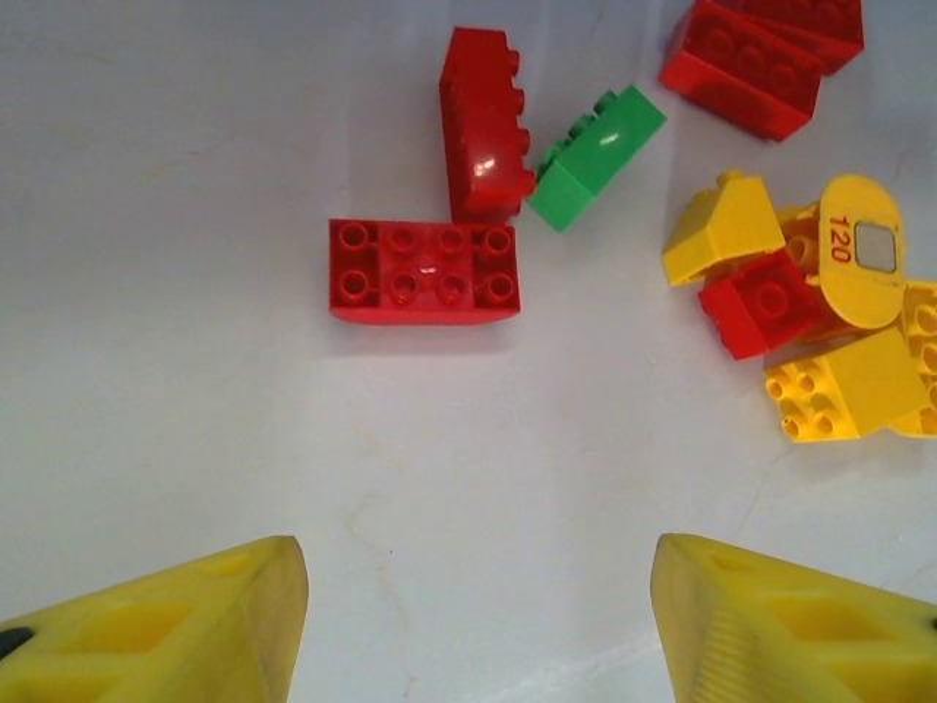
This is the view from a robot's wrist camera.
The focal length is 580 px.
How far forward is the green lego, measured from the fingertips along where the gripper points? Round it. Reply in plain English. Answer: Still 14 cm.
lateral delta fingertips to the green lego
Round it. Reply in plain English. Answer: Roughly 4 cm right.
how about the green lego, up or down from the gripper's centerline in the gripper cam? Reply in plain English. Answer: Shift up.
